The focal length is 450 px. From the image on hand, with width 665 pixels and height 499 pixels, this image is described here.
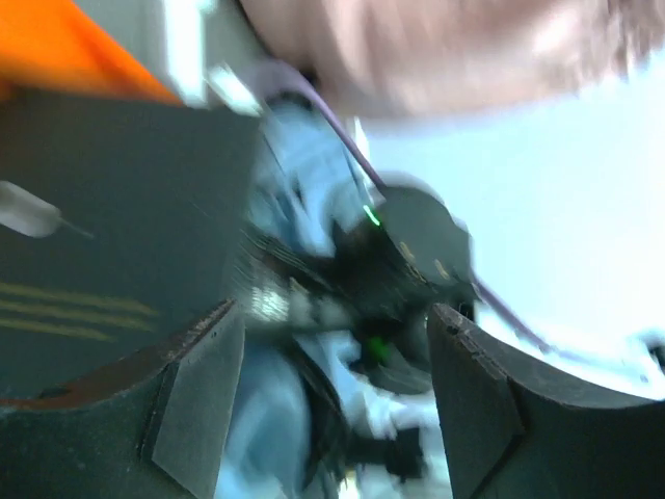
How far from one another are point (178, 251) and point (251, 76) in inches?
13.95

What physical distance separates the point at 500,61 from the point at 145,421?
0.459 m

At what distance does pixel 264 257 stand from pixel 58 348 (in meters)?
0.106

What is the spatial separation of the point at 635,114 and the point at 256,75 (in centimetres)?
64.9

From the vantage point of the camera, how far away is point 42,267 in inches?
6.83

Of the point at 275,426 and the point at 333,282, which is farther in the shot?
the point at 275,426

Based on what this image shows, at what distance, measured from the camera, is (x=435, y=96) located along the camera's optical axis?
0.482 m

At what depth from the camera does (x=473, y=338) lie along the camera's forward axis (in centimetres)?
10.3

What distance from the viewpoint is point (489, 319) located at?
306 mm

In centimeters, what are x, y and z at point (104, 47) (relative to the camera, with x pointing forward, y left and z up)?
(27.3, 13.8, 12.2)

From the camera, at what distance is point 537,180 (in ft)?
2.648

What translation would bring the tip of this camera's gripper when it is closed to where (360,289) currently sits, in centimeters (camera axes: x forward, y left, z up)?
(9.1, -1.5, -0.3)

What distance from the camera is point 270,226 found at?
1.344 feet

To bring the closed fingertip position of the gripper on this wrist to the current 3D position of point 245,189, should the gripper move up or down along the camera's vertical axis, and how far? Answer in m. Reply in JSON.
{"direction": "up", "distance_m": 0.045}

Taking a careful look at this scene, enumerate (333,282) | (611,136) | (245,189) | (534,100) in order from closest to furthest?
1. (245,189)
2. (333,282)
3. (534,100)
4. (611,136)

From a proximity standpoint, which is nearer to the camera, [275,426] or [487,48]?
[275,426]

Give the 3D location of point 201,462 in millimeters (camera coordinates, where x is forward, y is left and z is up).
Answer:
(105, 31, -50)

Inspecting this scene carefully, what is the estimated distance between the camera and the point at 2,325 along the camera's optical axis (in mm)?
163

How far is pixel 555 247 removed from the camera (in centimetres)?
81.0

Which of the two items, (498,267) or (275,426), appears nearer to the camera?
(275,426)

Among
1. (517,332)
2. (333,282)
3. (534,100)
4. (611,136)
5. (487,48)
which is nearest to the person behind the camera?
(333,282)

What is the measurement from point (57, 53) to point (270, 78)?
0.304 m

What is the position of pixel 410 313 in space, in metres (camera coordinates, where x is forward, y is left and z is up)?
(0.261, -0.046, -0.037)

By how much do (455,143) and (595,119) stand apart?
0.785 ft

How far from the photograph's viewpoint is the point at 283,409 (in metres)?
0.321

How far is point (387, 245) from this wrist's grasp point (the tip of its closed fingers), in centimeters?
7.1

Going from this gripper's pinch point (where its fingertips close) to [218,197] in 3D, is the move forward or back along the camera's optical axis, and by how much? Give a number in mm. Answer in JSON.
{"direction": "forward", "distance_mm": 48}
